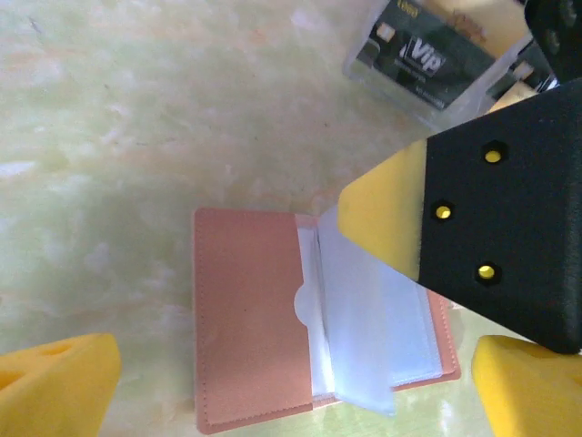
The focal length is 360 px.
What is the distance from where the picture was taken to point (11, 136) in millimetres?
179

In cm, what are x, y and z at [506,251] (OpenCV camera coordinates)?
(4.8, 0.7, 7.9)

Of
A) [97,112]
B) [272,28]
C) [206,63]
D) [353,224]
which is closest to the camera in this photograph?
[353,224]

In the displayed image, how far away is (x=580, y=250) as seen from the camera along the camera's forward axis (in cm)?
7.3

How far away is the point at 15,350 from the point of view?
0.155m

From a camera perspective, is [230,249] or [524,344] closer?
[524,344]

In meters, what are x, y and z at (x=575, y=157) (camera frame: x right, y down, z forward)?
(0.059, -0.012, 0.073)

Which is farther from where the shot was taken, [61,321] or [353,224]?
[61,321]

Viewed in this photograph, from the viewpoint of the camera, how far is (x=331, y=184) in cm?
23.6

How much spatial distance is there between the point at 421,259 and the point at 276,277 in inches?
4.65

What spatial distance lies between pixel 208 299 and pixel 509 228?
0.138 m

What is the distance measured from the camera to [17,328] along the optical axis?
0.157m

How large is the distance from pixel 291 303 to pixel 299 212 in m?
0.057

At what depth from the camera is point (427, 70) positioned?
26.5 cm

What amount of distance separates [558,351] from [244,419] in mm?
135

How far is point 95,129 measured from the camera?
19.4cm

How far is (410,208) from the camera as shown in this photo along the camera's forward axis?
0.090 metres

